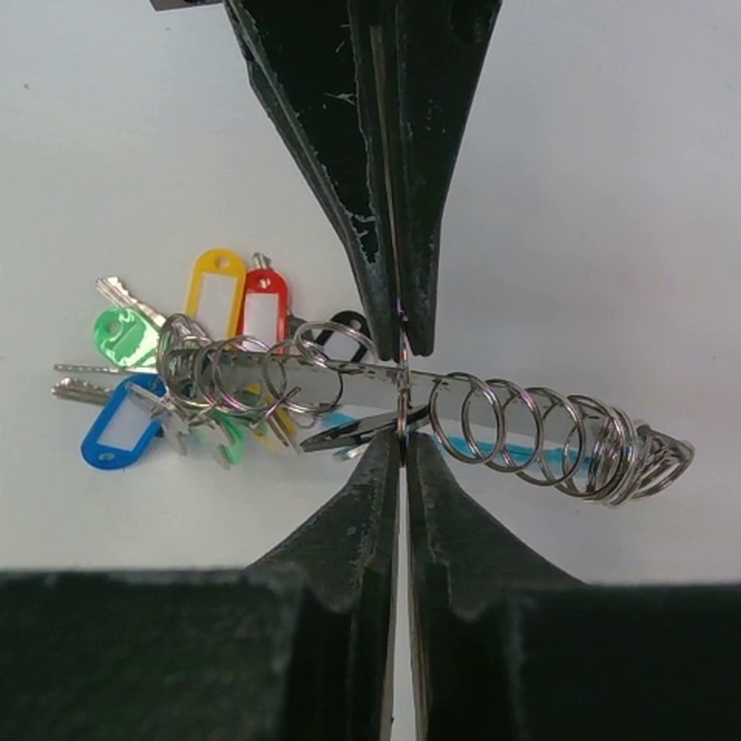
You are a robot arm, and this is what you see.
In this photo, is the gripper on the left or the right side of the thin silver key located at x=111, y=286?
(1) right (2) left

(1) right

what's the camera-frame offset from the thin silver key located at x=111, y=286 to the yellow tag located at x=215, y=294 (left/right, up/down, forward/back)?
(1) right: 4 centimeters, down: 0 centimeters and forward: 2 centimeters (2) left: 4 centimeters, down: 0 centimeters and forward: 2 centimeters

(1) right: 4 centimeters, down: 0 centimeters and forward: 2 centimeters

